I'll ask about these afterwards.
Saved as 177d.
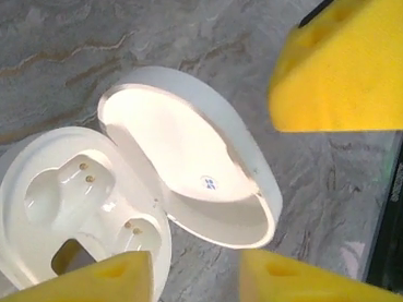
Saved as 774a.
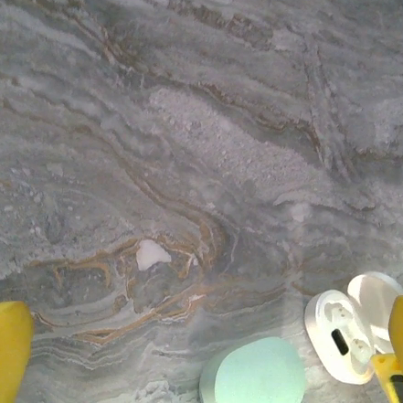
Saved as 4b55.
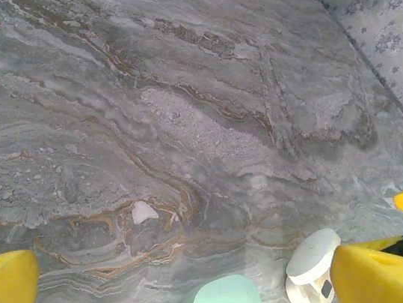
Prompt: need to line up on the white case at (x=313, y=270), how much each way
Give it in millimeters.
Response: 101 to the right / 105 down

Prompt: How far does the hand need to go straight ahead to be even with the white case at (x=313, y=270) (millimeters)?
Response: 96

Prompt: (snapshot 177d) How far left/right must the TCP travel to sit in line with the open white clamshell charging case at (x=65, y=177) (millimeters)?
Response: 31 to the left

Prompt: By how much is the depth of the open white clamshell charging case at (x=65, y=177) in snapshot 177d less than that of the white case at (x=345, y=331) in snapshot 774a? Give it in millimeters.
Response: 133

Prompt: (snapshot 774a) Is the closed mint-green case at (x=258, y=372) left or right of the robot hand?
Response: right

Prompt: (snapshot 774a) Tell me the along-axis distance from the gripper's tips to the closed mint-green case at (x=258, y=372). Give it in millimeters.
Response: 58

